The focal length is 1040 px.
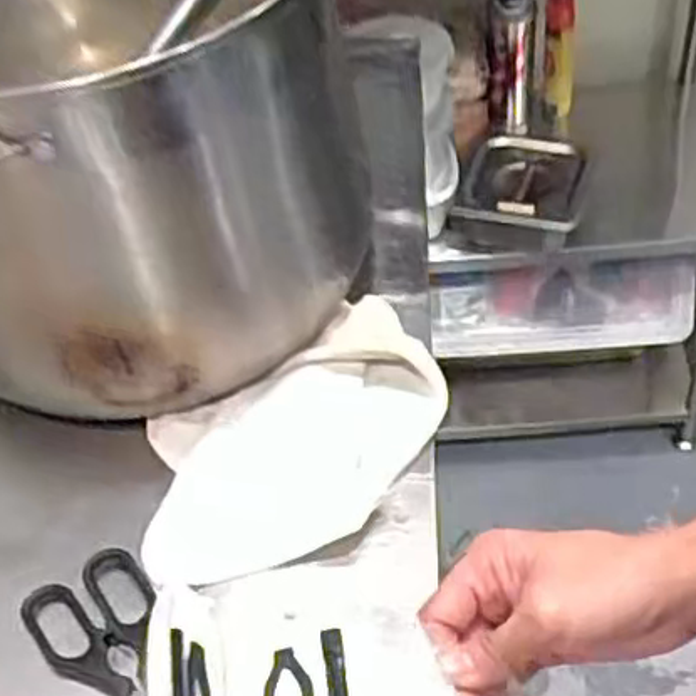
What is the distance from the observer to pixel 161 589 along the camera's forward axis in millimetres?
582

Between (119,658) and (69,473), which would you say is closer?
(119,658)

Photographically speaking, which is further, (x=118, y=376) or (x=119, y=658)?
(x=118, y=376)

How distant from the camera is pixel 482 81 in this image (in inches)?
56.76

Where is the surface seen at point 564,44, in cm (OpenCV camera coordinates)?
(30.3, -41.1, 150.0)

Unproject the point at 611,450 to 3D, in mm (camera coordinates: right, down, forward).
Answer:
(406, 157, 1567)

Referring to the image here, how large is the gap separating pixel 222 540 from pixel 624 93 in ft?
3.85

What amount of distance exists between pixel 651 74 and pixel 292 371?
1.06 metres

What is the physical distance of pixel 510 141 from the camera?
133.0cm

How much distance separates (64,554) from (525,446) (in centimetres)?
102.6

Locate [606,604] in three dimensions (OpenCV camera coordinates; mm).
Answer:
(103, 102, 397)

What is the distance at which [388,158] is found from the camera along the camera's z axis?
1158 millimetres

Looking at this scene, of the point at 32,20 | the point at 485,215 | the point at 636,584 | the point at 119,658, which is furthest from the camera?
the point at 485,215

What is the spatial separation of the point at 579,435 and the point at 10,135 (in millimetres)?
1163

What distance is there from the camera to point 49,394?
26.17 inches

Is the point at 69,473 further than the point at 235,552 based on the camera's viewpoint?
Yes

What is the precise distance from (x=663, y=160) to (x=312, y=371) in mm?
1151

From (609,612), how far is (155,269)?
34.5 centimetres

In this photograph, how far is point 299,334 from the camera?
0.71 meters

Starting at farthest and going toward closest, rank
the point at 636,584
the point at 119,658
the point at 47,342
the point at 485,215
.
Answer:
the point at 485,215, the point at 47,342, the point at 119,658, the point at 636,584

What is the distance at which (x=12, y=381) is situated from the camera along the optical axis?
2.193ft

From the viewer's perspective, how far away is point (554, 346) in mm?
1377

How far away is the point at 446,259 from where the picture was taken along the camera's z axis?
1.34m
